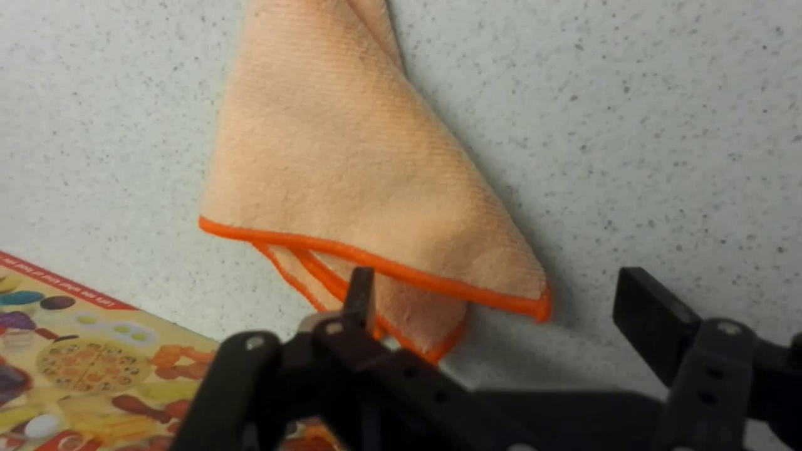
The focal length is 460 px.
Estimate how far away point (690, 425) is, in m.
0.075
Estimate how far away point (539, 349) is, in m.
0.199
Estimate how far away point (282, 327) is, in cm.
24.1
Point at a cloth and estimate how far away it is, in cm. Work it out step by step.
Position in the image: (349, 186)
Edges: (243, 31), (437, 359)
Size in the image = √((437 - 243)² + (359 - 31)²) = 381 px
Real size ≈ 15.0 cm
Depth = focal length × real size / size in the image = 460 × 15.0 / 381 = 18.1 cm
